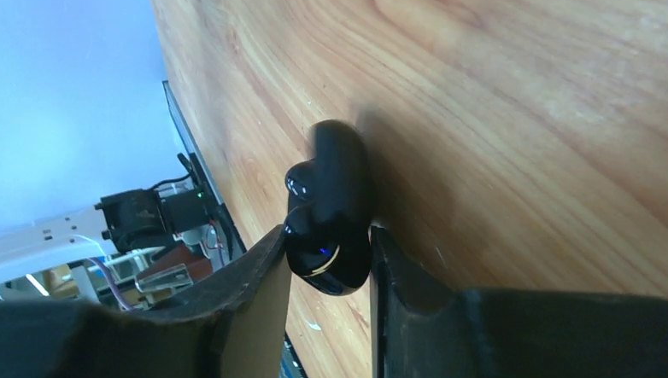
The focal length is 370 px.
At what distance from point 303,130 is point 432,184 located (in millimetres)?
94

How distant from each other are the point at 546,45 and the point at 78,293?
1.063 m

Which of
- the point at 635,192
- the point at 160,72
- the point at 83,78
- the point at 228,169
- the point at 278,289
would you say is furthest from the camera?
the point at 160,72

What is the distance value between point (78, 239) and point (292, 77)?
1.504 ft

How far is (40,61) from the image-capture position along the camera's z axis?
62.2 centimetres

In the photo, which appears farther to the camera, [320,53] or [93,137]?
[93,137]

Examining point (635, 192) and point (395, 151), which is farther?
point (395, 151)

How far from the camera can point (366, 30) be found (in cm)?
12.1

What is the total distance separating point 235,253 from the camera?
1.783 feet

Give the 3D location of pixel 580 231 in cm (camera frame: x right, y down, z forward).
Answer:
(5.3, 0.9, 7.7)

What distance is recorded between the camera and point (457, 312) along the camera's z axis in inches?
1.58

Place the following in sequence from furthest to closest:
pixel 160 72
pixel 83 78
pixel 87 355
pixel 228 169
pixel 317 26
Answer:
1. pixel 160 72
2. pixel 83 78
3. pixel 228 169
4. pixel 317 26
5. pixel 87 355

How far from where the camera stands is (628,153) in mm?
65

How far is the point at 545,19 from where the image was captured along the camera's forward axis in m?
0.071

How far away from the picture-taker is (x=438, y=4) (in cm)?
9.2

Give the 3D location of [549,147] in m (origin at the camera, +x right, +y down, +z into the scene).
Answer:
(0.046, -0.009, 0.078)

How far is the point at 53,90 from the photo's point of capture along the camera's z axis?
0.661m

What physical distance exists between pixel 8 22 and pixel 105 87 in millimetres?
159

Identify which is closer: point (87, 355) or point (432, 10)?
point (87, 355)

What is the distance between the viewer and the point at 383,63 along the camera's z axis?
4.67 inches

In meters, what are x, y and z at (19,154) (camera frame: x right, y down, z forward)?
(-0.604, -0.065, 0.709)

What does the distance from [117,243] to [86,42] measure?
1.223ft

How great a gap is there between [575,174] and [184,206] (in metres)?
0.563
